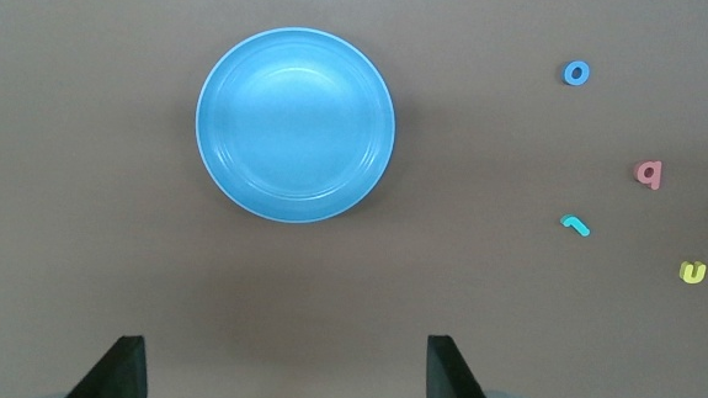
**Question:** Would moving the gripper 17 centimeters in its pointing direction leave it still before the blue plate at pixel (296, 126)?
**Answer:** Yes.

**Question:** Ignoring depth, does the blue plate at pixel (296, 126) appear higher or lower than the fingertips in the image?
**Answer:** Higher.

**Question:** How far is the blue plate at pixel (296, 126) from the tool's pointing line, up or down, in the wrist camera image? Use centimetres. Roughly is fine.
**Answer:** up 7

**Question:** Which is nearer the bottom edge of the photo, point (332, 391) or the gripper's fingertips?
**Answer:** Point (332, 391).

